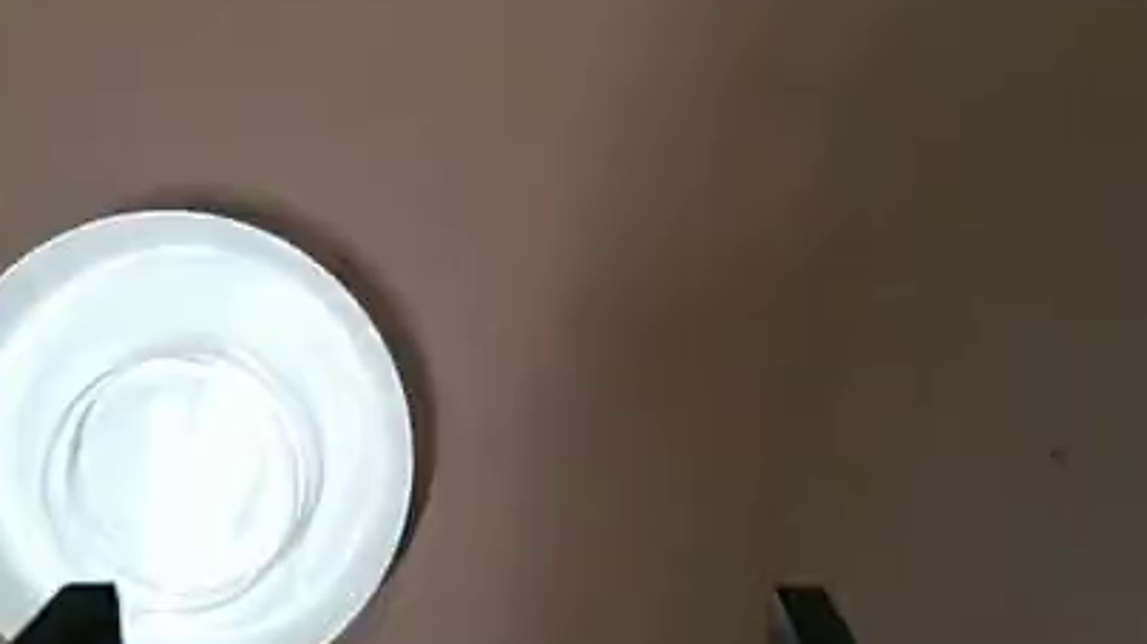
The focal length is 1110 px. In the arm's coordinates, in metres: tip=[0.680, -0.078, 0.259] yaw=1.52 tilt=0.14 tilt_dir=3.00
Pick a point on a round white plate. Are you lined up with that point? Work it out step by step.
Round white plate: at (168, 415)
Spot straight below the gripper: (491, 386)
Offset right in the picture: about -0.121 m
Offset up in the picture: about -0.011 m
Picture right, in the arm's axes = (cos(yaw), sin(yaw)) = (cos(1.52), sin(1.52)) = (0.051, 0.999)
Picture up, in the arm's axes = (-sin(yaw), cos(yaw)) = (-0.999, 0.051)
Move = offset right * picture right + offset up * picture up = -0.121 * (0.051, 0.999) + (-0.011) * (-0.999, 0.051) = (0.005, -0.121) m
New position = tip + move = (0.680, -0.078) + (0.005, -0.121) = (0.685, -0.199) m
Distance to move = sqrt(0.005^2 + (-0.121)^2) = 0.121 m
Lined up (within 0.02 m)? 0.121 >= 0.02, so no
